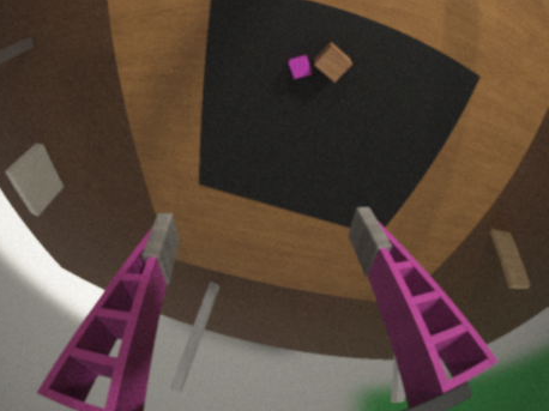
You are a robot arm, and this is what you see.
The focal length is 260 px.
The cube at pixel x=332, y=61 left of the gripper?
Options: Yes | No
No
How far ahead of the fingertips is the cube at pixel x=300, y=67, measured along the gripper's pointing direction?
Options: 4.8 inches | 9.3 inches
9.3 inches
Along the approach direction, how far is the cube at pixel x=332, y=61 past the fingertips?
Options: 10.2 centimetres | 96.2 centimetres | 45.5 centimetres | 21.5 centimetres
21.5 centimetres
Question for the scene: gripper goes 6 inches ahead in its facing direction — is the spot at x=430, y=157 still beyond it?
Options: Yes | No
Yes
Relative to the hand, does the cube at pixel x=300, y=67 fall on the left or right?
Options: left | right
right
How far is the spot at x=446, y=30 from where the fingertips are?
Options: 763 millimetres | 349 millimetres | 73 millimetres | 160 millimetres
349 millimetres
